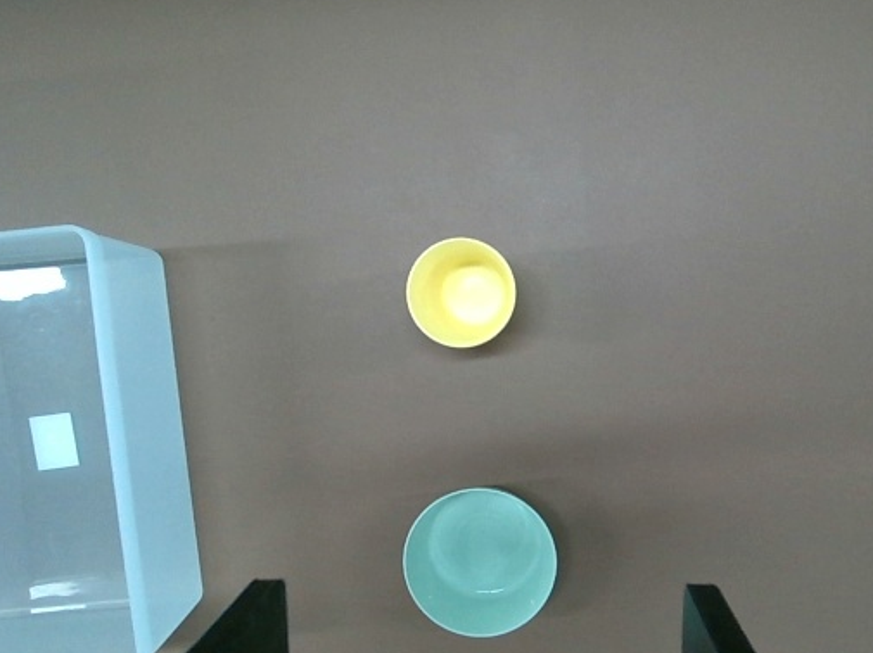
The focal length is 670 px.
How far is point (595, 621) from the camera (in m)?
0.566
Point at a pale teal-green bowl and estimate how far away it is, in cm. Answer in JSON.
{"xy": [481, 550], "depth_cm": 56.6}
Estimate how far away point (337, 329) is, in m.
0.552
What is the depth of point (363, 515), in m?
0.564
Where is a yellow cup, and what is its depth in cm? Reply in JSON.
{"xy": [462, 291], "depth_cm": 54.3}
